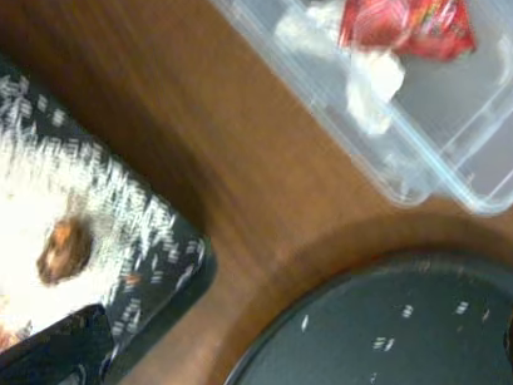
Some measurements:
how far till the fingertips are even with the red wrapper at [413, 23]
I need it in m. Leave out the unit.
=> 0.268
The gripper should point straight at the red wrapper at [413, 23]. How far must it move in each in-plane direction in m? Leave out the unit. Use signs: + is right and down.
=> +0.078, -0.043
